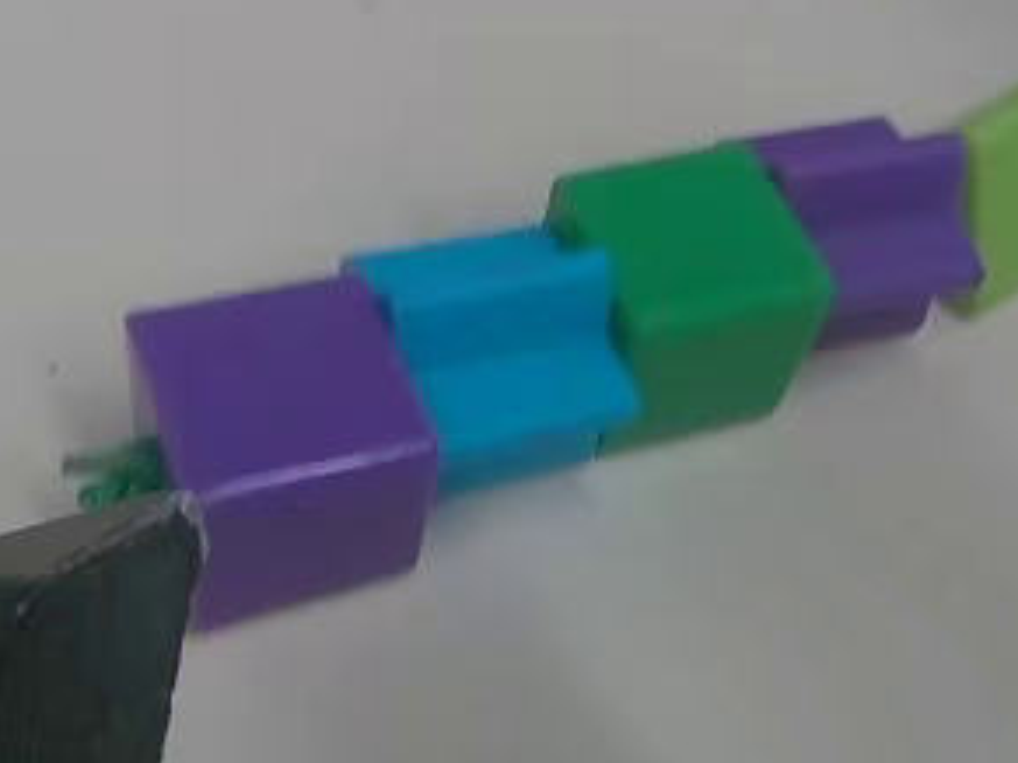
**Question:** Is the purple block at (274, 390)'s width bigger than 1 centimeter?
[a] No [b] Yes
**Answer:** b

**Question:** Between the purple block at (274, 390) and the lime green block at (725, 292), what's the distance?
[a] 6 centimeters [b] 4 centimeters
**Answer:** a

